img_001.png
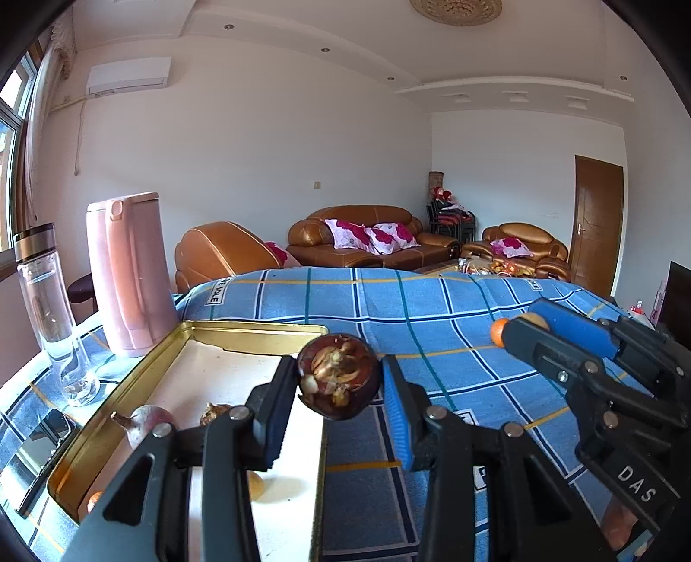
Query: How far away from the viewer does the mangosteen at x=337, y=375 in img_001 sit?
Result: 0.10 metres.
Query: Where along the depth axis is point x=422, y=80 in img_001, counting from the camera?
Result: 2.77 metres.
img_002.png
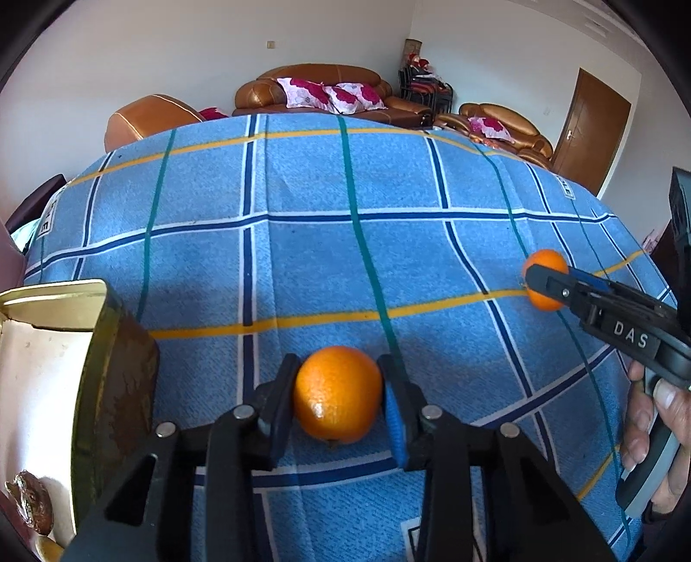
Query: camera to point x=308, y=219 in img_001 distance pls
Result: 2.74 metres.
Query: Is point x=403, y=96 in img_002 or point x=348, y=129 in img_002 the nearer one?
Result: Point x=348, y=129 in img_002.
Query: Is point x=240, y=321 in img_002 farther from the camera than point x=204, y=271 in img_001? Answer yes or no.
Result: No.
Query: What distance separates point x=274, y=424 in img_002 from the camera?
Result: 0.07 metres.
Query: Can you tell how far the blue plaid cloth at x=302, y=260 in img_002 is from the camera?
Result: 0.16 metres.
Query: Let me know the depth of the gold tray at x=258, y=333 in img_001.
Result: 0.31 metres.
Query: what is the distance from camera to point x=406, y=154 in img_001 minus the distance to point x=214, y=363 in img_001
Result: 3.35 metres.
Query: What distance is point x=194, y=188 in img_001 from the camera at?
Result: 1.99 metres.
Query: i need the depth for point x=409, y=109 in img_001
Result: 3.41 metres.
